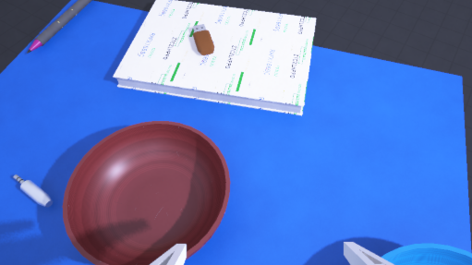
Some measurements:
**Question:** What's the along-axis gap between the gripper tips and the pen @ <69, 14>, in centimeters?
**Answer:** Around 26.0 centimeters forward.

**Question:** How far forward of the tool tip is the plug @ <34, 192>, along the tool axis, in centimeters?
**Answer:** It's 13.5 centimeters.

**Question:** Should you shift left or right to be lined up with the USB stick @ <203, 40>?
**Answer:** I'm going with left.

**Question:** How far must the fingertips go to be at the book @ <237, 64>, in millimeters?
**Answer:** Distance is 230 millimeters.

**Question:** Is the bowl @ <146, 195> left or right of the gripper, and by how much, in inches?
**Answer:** That's 3.3 inches left.

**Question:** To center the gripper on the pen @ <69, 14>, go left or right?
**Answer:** Pretty sure it's left.

